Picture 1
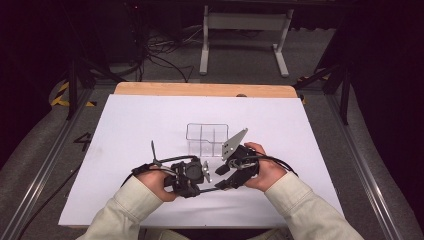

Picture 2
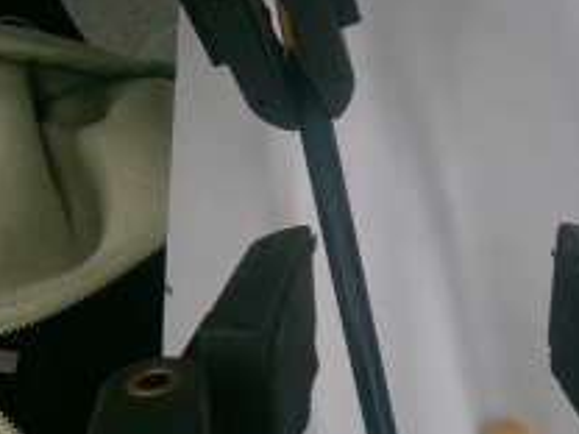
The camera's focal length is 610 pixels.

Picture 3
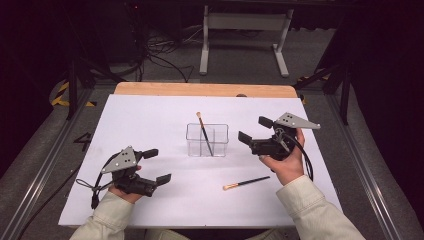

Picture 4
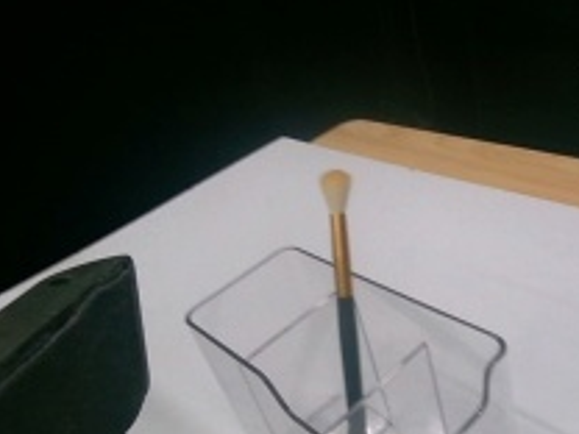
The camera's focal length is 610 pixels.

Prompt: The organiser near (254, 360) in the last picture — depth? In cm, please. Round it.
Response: 24 cm

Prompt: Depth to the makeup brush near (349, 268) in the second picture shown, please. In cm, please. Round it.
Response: 13 cm

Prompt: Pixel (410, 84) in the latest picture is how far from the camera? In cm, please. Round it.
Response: 151 cm

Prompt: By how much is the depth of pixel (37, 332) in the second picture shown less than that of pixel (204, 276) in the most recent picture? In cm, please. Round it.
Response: 25 cm

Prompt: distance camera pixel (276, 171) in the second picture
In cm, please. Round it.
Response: 22 cm

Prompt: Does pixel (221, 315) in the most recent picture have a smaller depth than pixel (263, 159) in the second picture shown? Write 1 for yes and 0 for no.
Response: 0

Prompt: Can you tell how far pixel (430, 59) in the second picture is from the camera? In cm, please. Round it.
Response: 21 cm

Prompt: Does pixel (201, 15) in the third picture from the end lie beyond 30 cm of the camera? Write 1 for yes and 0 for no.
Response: 0

